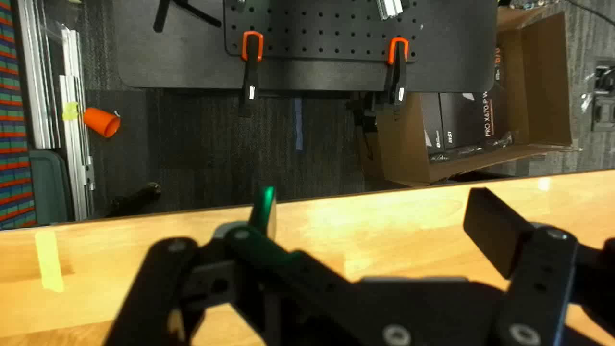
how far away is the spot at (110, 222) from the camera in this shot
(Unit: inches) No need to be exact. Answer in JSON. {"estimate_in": 20}
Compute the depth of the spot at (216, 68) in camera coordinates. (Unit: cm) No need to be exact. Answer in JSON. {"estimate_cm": 56}
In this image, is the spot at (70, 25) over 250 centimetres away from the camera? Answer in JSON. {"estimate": false}
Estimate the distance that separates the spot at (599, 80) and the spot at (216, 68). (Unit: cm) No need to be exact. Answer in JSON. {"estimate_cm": 205}
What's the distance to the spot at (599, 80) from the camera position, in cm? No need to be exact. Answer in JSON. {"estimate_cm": 179}
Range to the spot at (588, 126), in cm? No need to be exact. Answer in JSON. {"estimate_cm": 181}
